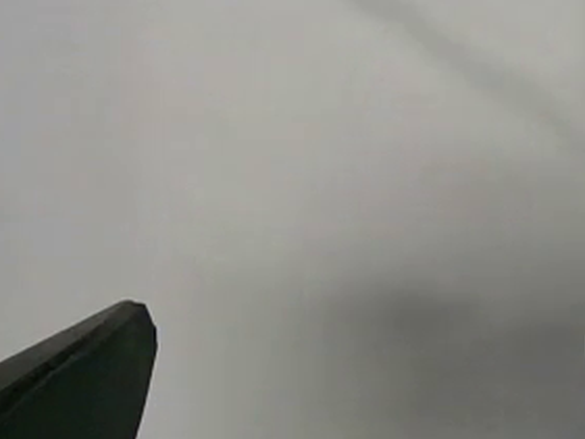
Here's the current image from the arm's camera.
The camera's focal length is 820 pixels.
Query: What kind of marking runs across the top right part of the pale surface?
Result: A faint, blurry grey streak runs diagonally there.
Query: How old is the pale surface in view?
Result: Can't tell from the photo.
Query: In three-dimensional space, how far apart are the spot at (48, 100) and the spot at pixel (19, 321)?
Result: distance from the spot at (48, 100) to the spot at pixel (19, 321) is roughly 7.5 cm
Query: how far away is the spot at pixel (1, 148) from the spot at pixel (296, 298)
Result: Between the spot at pixel (296, 298) and the spot at pixel (1, 148), the distance is 10.9 cm.
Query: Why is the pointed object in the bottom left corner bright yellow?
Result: It isn't yellow; it's dark, nearly black.
